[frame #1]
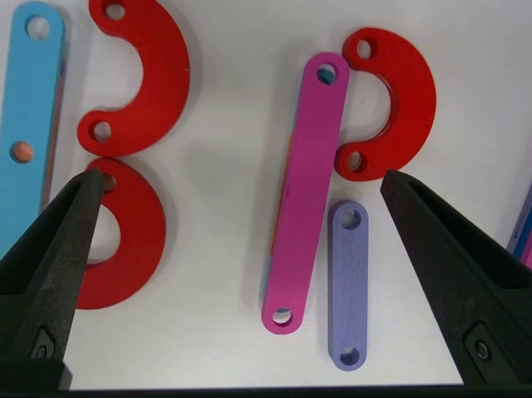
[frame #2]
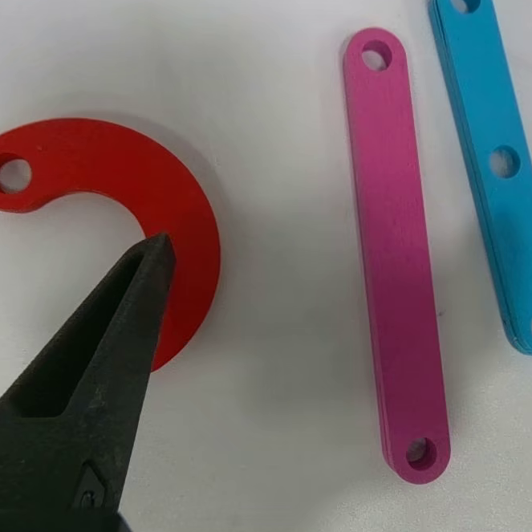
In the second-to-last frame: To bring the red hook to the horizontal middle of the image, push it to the left.
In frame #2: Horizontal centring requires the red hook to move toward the right.
